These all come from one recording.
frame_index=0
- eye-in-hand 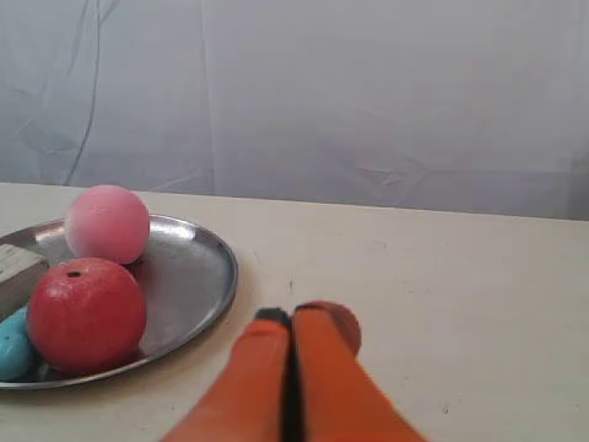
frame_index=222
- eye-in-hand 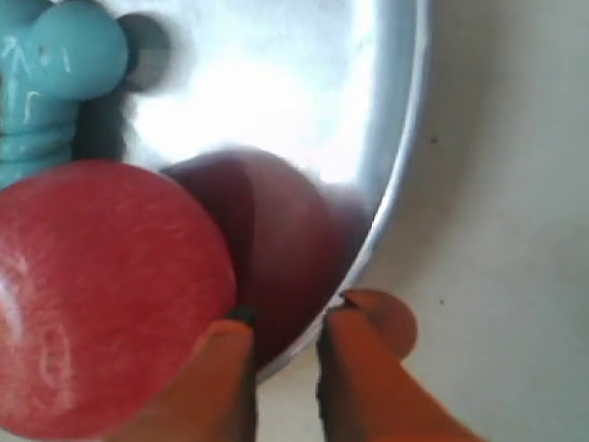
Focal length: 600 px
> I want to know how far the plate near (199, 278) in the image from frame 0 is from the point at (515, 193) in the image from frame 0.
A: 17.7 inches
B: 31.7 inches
A
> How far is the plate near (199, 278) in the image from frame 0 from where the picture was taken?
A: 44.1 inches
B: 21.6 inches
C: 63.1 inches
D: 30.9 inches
B
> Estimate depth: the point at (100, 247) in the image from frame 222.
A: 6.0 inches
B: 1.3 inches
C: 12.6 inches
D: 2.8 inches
A
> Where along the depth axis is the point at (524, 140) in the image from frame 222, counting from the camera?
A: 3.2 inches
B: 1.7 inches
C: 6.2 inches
C
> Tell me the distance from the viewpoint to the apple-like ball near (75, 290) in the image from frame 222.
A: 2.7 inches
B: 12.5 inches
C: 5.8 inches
C
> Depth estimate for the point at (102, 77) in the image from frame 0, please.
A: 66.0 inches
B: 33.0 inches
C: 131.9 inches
B
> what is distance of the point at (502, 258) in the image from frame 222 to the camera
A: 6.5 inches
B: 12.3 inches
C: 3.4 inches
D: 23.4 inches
A
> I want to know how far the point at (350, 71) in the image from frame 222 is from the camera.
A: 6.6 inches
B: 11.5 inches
A
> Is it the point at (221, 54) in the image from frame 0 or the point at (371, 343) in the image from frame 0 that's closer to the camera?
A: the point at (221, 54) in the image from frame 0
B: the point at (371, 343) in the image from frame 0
B
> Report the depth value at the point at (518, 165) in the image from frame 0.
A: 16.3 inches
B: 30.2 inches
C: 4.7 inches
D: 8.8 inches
B
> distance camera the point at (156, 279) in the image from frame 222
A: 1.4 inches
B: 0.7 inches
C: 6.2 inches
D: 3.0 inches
C
